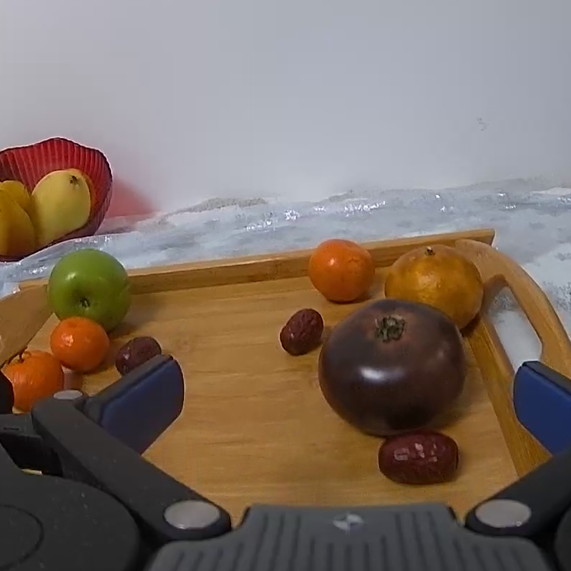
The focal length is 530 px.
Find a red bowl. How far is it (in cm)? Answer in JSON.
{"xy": [28, 162], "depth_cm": 63.6}
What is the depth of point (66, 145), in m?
0.644
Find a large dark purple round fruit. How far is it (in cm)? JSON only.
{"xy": [393, 363], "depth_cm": 21.0}
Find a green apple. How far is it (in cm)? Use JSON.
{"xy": [88, 282], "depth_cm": 30.7}
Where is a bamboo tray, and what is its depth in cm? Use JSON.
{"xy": [255, 433], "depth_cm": 23.3}
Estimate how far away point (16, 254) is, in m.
0.502
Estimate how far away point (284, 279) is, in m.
0.380
